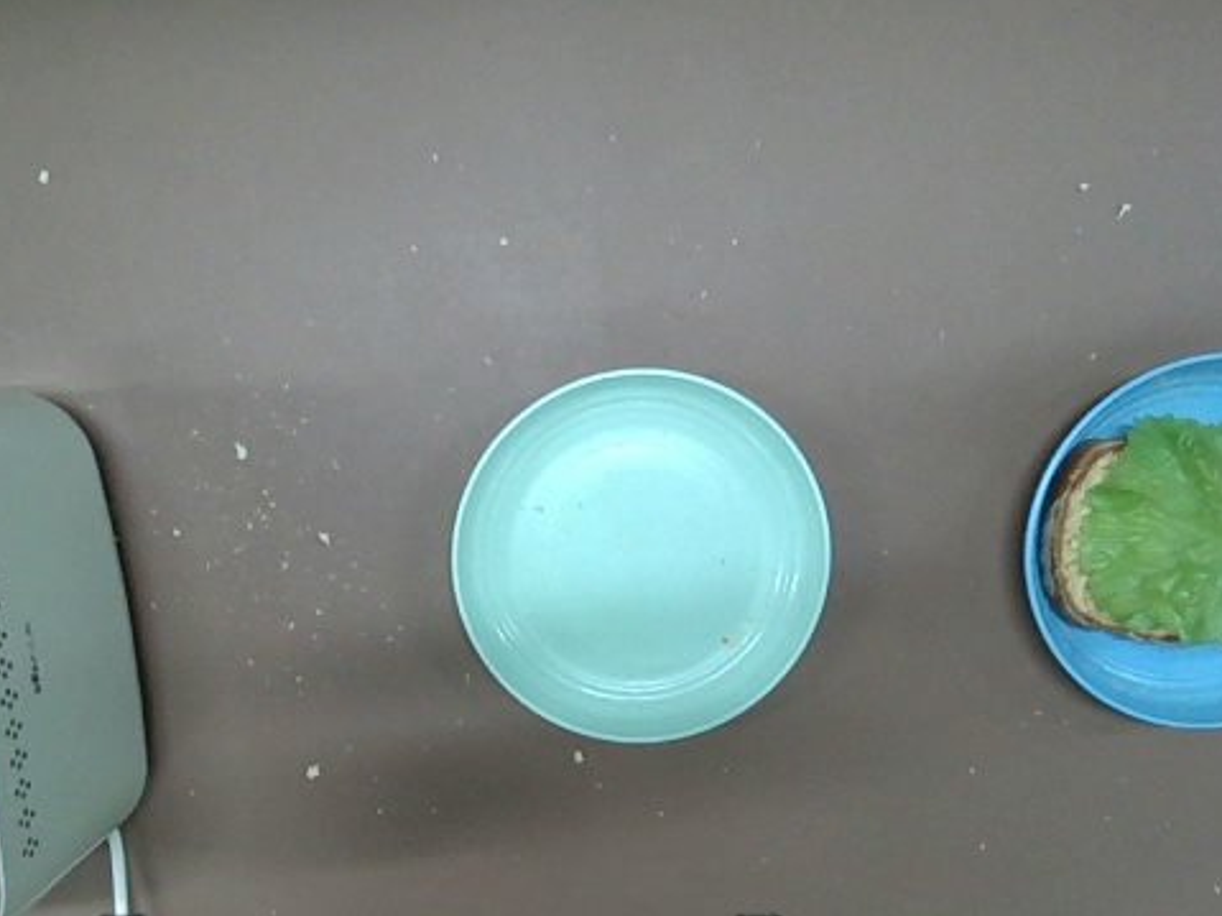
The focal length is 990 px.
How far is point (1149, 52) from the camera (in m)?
0.504
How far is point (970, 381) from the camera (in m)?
0.529
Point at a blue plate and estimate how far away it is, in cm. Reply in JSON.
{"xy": [1167, 685], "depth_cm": 53.9}
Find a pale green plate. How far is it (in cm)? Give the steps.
Pixel: (644, 524)
Opposite edges: (508, 689), (775, 422)
Size in pixels = √((775 − 508)² + (689 − 422)²) = 378 px
True size ≈ 20.0 cm
Depth = focal length × true size / size in pixels = 990 × 20.0 / 378 = 52.4 cm
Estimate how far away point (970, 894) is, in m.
0.567
